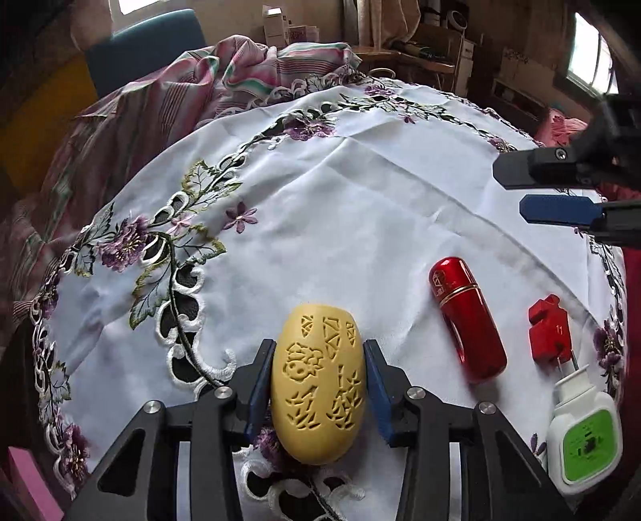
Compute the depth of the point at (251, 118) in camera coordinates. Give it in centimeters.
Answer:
27.3 centimeters
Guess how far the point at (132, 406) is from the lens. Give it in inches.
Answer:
4.2 inches
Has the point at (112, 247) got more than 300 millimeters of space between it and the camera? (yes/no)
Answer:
no
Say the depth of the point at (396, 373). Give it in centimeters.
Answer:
8.7 centimeters
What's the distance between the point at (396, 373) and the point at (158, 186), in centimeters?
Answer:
28.0 centimeters
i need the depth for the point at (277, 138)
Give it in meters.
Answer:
0.240 meters
